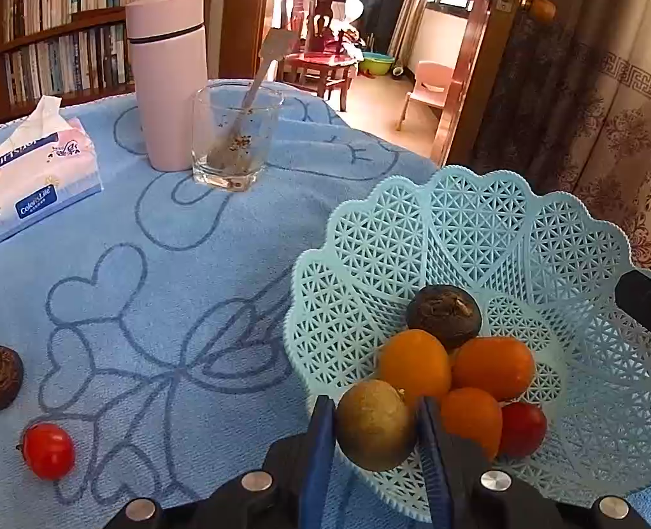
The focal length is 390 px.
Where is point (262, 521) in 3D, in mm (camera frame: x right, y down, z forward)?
(-14, 50, 66)

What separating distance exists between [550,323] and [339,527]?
0.178m

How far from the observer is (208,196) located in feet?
0.986

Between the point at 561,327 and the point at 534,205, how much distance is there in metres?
0.082

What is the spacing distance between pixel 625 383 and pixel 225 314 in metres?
0.236

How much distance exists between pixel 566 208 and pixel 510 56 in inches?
32.36

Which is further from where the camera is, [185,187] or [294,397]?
[185,187]

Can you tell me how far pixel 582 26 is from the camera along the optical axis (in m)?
0.669

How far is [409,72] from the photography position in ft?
12.999

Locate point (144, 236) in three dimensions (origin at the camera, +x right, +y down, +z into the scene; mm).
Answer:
(-130, -22, 260)

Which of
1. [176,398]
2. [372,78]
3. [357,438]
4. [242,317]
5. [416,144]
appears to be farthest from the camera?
[372,78]

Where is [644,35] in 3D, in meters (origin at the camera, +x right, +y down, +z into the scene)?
(0.580, -0.472, 0.466)

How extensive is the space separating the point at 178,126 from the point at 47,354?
0.679 ft

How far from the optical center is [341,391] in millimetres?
175

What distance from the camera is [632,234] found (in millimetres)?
520

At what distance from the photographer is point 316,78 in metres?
2.554

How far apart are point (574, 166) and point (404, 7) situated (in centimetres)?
402.0

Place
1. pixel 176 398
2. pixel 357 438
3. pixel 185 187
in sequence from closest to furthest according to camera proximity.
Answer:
pixel 357 438
pixel 176 398
pixel 185 187

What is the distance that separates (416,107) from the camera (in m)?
2.962

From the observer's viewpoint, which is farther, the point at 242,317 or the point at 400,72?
the point at 400,72

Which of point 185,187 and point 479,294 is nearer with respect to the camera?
point 479,294

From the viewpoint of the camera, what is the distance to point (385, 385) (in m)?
0.119

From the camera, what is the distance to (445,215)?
0.244m
